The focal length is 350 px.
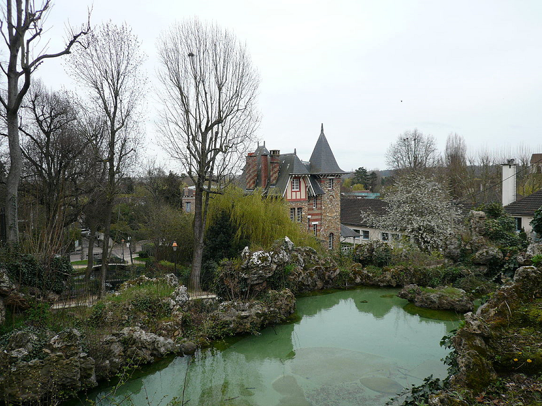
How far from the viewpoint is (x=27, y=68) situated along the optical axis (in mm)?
9867

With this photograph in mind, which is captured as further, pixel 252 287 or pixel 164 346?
pixel 252 287

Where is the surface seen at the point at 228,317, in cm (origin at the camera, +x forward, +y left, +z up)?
(1103, 133, -356)

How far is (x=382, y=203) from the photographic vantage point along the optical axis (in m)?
28.9

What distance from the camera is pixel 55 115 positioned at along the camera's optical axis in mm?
13755

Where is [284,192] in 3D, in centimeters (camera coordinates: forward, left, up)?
(2225, -83, 63)

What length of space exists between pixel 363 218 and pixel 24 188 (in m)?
21.3

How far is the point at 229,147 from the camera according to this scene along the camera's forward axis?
15.6m

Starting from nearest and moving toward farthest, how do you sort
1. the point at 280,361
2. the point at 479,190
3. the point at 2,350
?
the point at 2,350, the point at 280,361, the point at 479,190

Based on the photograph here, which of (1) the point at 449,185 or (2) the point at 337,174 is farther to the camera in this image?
(1) the point at 449,185

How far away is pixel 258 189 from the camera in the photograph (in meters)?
18.0

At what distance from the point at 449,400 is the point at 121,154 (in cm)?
1434

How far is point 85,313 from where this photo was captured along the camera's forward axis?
9.52 m

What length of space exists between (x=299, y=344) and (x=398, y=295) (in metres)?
6.34

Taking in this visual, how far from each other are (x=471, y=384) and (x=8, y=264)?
403 inches

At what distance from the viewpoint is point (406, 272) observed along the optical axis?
1643 cm

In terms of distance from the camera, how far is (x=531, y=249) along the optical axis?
966cm

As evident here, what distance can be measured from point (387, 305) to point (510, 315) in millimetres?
8248

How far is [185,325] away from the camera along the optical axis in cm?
1074

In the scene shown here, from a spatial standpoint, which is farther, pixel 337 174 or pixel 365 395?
pixel 337 174

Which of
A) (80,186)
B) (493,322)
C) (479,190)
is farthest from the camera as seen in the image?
(479,190)

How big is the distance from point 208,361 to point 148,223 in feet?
52.3

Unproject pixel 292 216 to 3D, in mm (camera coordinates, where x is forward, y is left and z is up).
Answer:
(23201, -1437, -906)
